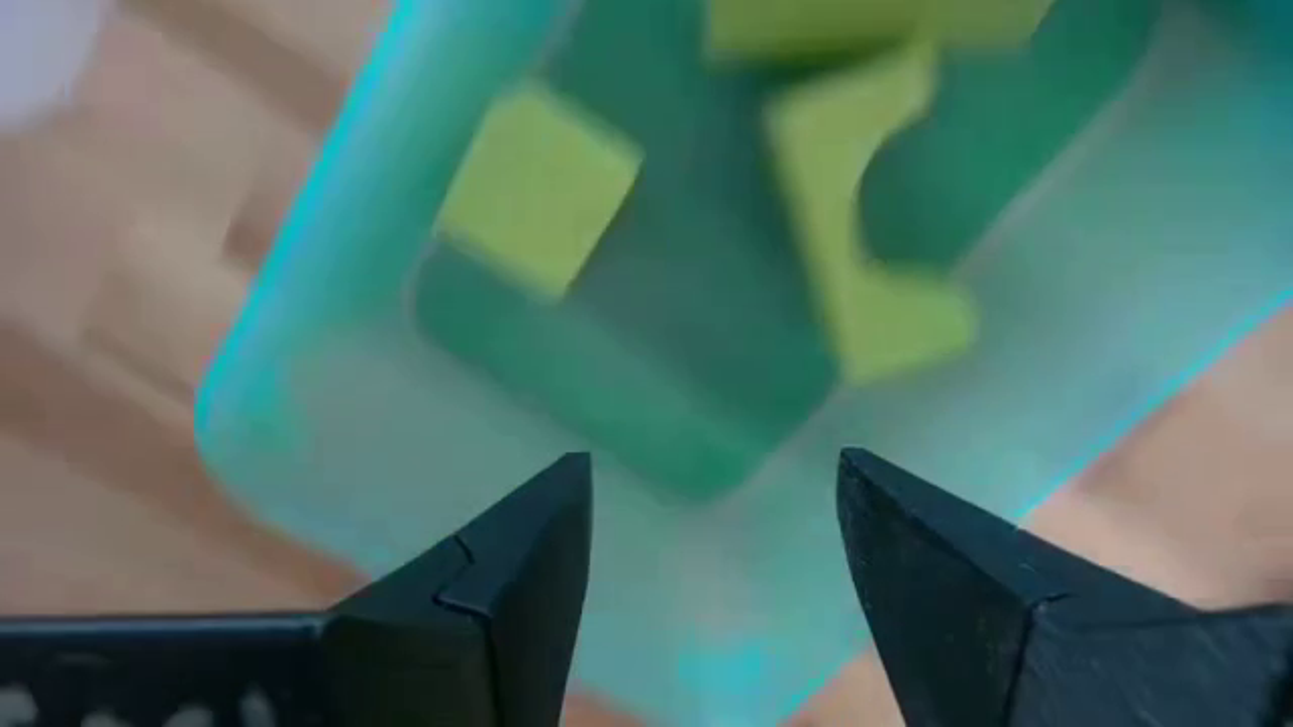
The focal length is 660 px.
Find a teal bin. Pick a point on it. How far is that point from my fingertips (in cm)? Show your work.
Where the fingertips would meet: pixel (722, 475), depth ≈ 10.9 cm
Teal bin: pixel (1079, 188), depth ≈ 15.3 cm
Ahead = object depth - fingertip depth = 15.3 - 10.9 = 4.4 cm
Right of the fingertips ≈ 8.9 cm
Down from the fingertips ≈ -6.0 cm
Distance = √(ahead² + right² + down²) = √(4.4² + 8.9² + (-6.0)²) = 11.6 cm
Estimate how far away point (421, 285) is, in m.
0.17
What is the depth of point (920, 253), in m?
0.16
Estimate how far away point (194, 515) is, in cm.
21.0
